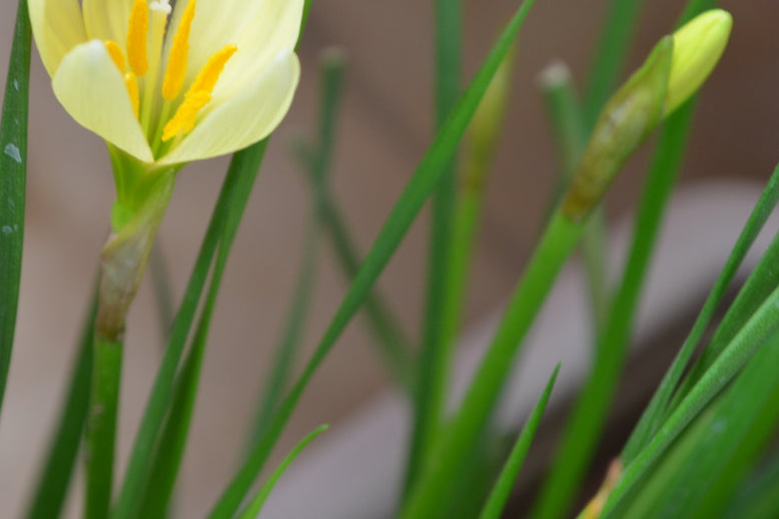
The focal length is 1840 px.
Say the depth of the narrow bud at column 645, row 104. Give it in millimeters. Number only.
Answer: 270
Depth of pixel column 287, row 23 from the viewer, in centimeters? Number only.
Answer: 24.6
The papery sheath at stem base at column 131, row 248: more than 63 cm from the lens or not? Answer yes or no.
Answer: No.
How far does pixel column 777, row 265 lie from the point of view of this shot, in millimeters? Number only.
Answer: 246
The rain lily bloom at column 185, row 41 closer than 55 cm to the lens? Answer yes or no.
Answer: Yes.
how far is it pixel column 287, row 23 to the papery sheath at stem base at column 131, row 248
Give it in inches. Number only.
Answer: 1.6
